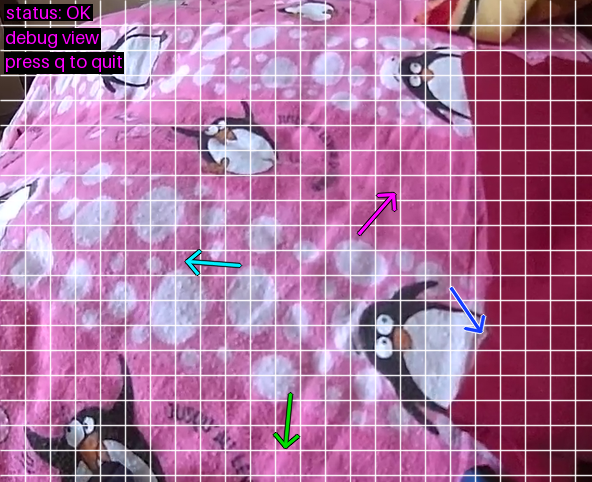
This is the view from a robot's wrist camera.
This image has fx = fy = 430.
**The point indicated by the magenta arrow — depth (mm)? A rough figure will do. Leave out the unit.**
169

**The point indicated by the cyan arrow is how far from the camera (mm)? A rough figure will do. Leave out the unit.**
140

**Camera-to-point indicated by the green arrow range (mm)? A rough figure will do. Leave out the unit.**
108

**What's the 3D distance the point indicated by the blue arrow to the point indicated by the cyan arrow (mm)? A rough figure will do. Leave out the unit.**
102

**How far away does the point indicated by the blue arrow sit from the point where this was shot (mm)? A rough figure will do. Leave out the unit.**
134

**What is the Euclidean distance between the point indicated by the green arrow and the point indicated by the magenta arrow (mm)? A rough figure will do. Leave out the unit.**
106

